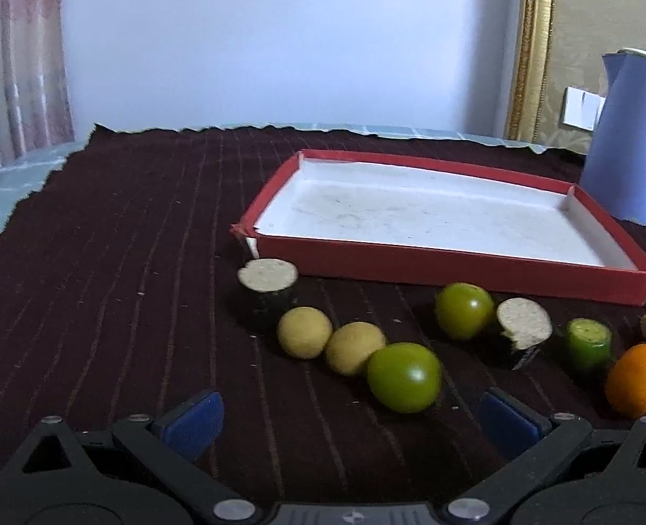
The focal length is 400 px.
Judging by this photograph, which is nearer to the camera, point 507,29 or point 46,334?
point 46,334

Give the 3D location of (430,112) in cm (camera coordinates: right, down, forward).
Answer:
(25.1, -36.6, 89.1)

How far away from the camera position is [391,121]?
0.918m

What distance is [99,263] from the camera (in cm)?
28.4

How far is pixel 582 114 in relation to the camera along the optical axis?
71.6cm

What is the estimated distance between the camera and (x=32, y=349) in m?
0.197

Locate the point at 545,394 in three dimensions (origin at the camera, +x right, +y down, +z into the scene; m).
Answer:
(0.118, 0.069, 0.180)

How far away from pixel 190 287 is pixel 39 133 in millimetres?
1087

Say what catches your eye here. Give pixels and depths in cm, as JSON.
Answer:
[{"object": "green stub", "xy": [590, 343], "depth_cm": 18.1}, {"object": "red tray", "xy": [454, 261], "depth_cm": 24.4}]

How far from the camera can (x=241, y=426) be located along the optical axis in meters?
0.167

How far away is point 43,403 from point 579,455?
0.230 meters

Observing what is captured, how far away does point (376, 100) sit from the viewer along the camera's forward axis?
0.895m

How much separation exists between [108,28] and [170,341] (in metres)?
1.069

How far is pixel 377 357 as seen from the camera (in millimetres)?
176

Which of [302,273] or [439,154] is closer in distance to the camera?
[302,273]

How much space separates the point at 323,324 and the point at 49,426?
14.5cm

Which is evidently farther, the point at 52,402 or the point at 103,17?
the point at 103,17

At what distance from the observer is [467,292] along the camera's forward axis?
0.687ft
